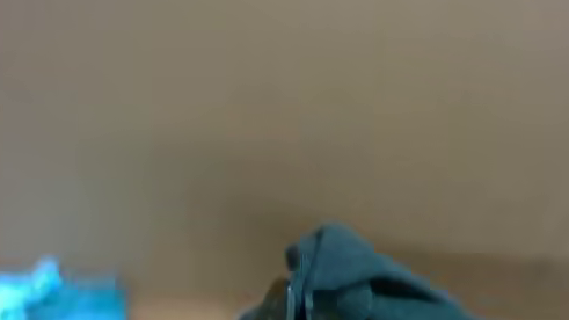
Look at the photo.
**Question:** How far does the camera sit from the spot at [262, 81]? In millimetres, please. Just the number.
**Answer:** 349

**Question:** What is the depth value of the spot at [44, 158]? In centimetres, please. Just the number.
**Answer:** 41.8

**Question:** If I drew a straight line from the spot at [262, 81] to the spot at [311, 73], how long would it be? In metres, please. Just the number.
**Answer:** 0.045

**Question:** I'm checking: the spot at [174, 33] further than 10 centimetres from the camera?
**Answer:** Yes

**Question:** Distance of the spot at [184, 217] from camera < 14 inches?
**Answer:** No

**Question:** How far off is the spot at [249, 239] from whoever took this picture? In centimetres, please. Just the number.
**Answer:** 49.4

